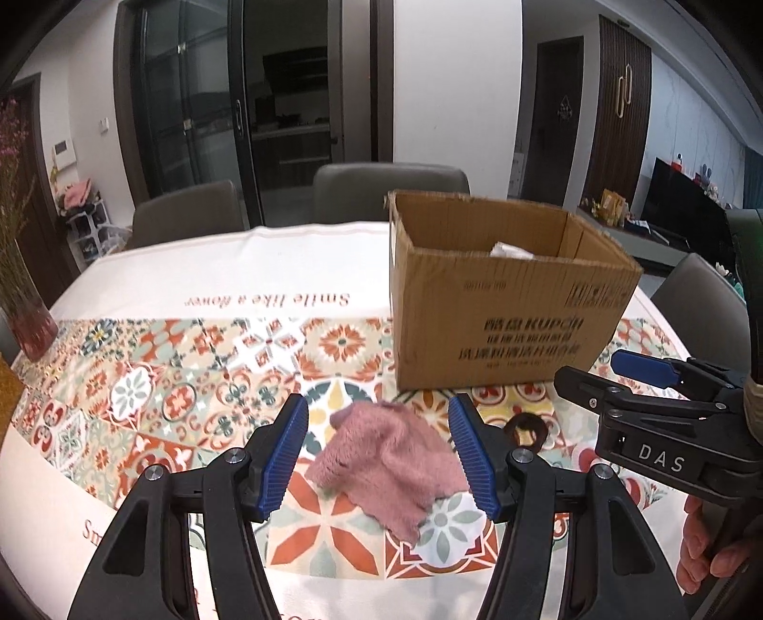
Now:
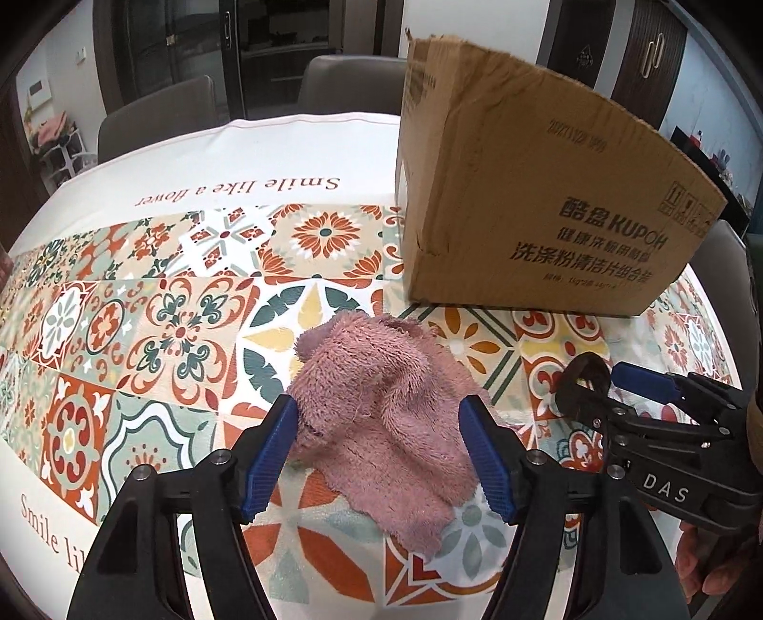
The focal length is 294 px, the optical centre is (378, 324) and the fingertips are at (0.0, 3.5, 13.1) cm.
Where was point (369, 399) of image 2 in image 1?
[373, 446]
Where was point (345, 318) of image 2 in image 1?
[358, 404]
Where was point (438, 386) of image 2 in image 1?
[414, 439]
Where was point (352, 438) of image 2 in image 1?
[364, 470]
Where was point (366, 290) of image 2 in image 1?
[371, 384]
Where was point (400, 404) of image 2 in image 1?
[390, 449]
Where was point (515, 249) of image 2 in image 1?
[460, 353]
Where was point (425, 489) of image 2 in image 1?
[408, 500]
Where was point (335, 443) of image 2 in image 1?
[354, 474]
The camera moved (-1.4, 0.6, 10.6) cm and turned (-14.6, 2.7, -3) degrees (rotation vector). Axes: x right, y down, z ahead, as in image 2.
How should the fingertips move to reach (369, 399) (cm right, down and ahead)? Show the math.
Same point in image 1: (373, 446)
Lens distortion: too large to triangulate
Depth by eye ≈ 11.7 cm
Right of the camera = (x - centre x) * depth / focal length = (369 - 378) * 11.7 / 294 = -0.4 cm
Down from the camera = (y - centre y) * depth / focal length = (399 - 324) * 11.7 / 294 = 3.0 cm
From the fingertips = (right, down, depth) - fingertips = (-0.4, 3.0, 11.7) - (0.0, 3.5, 13.1) = (-0.4, -0.5, -1.4) cm
Would the fingertips close on that exact spot? yes
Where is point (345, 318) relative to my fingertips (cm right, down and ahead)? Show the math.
Same point in image 1: (358, 404)
Lens distortion: small
Corrected for the turn = (358, 404) rotated by (14.6, -2.7, 3) degrees = (343, 326)
Disparity in y = 326 - 318 = 8 px, too small to triangulate
Depth by eye ≈ 12.1 cm
Right of the camera = (x - centre x) * depth / focal length = (345 - 378) * 12.1 / 294 = -1.4 cm
Down from the camera = (y - centre y) * depth / focal length = (318 - 324) * 12.1 / 294 = -0.2 cm
From the fingertips = (right, down, depth) - fingertips = (-1.4, -0.2, 12.1) - (0.0, 3.5, 13.1) = (-1.4, -3.7, -1.0) cm
Would the fingertips close on that exact spot? no
